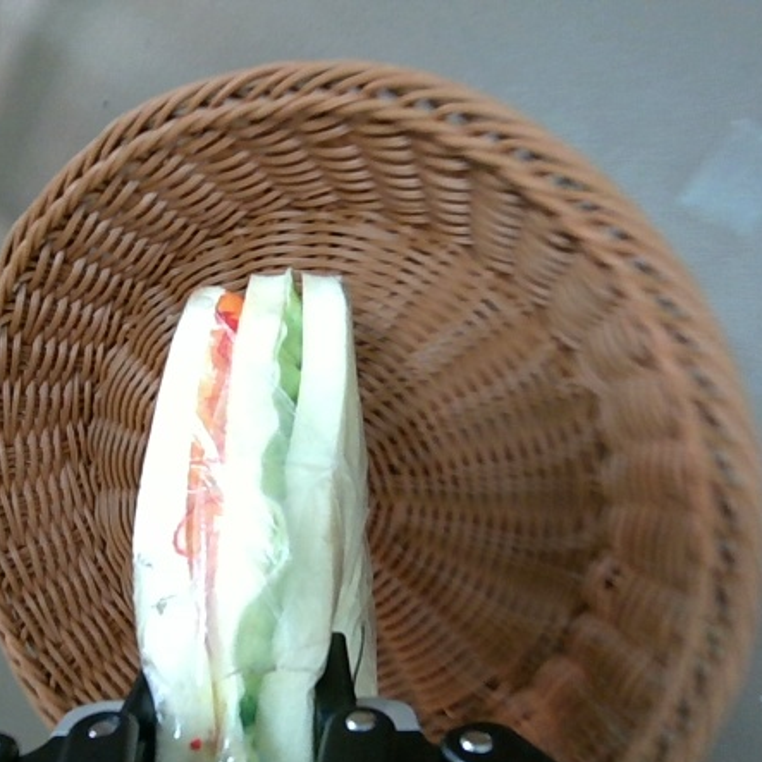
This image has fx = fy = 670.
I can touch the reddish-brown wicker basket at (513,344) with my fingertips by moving 9.1 cm right, 6.7 cm up and 8.4 cm forward.
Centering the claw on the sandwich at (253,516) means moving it 0.4 cm right and 3.7 cm up.
